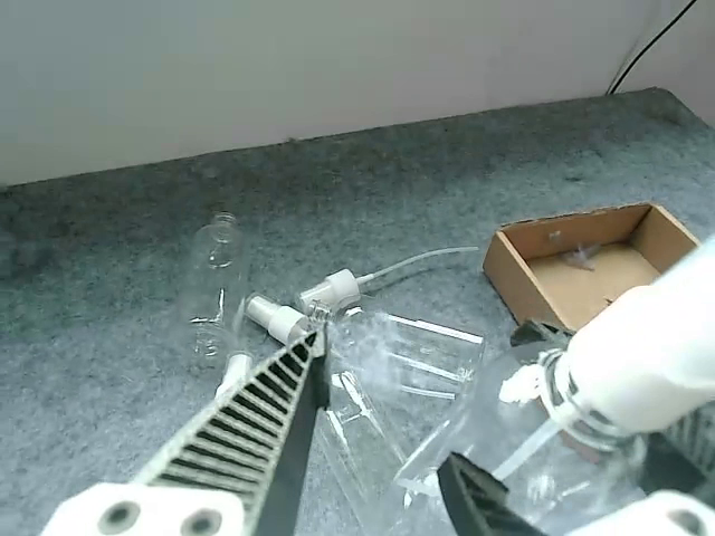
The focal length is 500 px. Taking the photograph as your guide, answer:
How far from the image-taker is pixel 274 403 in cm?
10.6

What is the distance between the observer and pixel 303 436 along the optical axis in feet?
0.359

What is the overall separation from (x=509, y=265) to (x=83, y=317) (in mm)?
288

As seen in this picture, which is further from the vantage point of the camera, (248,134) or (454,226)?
(248,134)

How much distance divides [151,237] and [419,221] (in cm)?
21.2

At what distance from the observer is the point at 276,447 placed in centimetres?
9.3

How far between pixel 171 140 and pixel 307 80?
0.129m

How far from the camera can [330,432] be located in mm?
293

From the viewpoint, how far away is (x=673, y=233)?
1.297 ft

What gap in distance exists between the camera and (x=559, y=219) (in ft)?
1.232

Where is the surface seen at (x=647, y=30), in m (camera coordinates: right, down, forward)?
(0.321, -0.265, 0.560)

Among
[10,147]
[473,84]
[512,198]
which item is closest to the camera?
[10,147]

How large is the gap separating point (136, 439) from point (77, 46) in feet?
0.898

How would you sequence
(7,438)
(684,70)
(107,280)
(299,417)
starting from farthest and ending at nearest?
(684,70) > (107,280) > (7,438) > (299,417)

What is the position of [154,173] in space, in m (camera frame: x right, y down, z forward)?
(-0.173, -0.082, 0.431)

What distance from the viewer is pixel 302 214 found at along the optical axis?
1.360 ft

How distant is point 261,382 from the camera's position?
11.2 cm

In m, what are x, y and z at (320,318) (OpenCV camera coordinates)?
(-0.026, 0.034, 0.344)

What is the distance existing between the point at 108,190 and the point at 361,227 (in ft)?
0.681

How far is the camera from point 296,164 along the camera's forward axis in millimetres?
457

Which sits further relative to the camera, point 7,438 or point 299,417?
point 7,438

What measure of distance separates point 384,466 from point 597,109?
1.617 ft
